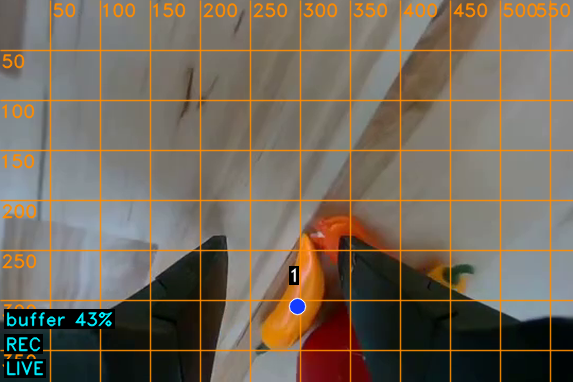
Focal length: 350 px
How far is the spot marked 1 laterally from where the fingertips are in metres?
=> right: 0.005
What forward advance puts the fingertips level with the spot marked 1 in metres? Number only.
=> 0.006
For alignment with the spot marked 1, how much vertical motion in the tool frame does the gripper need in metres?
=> down: 0.025
